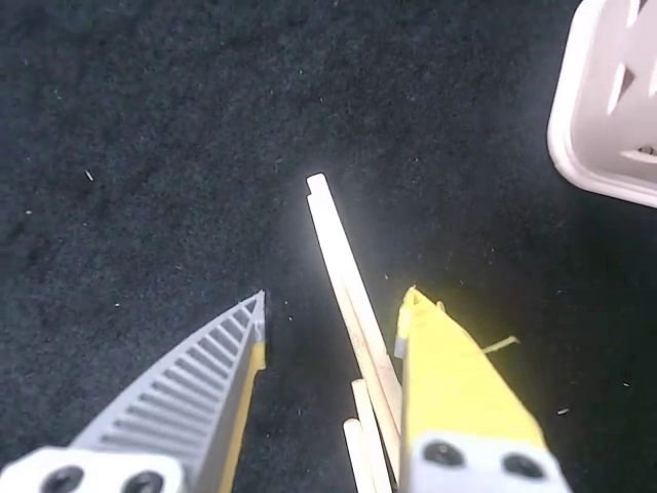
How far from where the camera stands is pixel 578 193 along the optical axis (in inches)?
6.56

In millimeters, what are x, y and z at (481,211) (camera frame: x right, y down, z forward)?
(58, -10, 165)

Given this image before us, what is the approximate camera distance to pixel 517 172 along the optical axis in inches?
6.53

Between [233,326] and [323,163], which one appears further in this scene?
[323,163]

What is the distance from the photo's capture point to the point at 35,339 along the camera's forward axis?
0.519 feet

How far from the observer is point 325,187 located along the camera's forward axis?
0.162 m

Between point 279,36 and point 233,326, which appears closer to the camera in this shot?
point 233,326

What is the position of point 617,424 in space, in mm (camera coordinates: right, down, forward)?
(107, 66, 165)

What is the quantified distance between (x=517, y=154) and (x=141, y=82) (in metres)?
0.134

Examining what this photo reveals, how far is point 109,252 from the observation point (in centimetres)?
16.0

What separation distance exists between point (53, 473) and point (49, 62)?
13.9 centimetres

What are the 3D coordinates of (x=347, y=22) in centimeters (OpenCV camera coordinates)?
(1.1, -7.6, 16.4)

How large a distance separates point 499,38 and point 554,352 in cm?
11.3

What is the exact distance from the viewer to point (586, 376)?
0.165 metres

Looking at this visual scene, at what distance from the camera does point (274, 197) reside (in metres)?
0.162

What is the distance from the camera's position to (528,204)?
16.6 centimetres

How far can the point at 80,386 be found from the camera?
0.159 meters

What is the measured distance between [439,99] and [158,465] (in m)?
0.142

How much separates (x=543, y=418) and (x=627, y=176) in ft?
0.284

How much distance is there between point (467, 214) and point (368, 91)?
56mm
